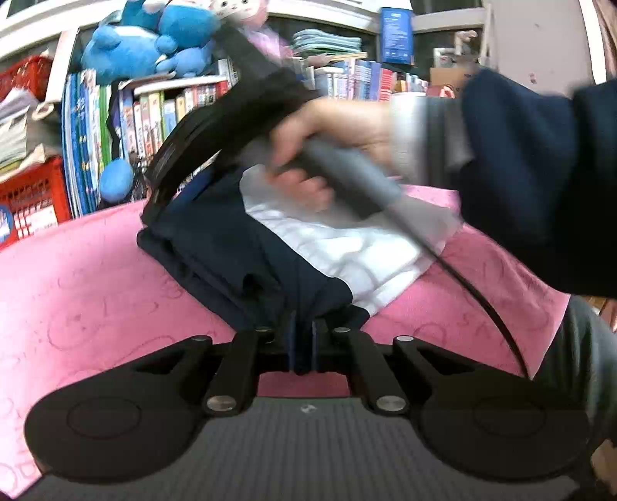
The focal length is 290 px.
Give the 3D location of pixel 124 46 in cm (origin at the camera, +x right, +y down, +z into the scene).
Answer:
(-34.3, -38.1, 35.3)

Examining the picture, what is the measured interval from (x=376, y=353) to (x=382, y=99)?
0.86 meters

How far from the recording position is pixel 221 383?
65mm

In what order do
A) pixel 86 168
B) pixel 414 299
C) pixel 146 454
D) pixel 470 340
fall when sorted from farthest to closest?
pixel 86 168 → pixel 414 299 → pixel 470 340 → pixel 146 454

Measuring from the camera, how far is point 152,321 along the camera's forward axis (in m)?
0.20

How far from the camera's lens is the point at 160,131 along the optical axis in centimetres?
49.1

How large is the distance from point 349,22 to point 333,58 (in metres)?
0.28

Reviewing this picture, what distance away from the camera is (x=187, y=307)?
0.22 metres

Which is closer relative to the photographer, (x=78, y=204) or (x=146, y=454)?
(x=146, y=454)

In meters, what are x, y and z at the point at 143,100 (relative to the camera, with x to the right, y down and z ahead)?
(-0.323, -0.293, 0.442)

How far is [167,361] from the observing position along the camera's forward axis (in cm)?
7.5

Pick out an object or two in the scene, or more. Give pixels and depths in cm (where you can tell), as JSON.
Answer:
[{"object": "black cable", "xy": [481, 301]}, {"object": "red crate", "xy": [34, 192]}, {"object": "pink blanket", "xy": [96, 289], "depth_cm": 23.1}]

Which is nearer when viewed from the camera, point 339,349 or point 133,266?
point 339,349

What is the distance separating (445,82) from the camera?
27.80 inches

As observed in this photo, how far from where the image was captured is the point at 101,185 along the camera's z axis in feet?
1.33

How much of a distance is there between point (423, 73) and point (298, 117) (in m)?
0.85

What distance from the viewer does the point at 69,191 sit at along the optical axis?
38.1 cm

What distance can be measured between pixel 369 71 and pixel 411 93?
0.466 feet
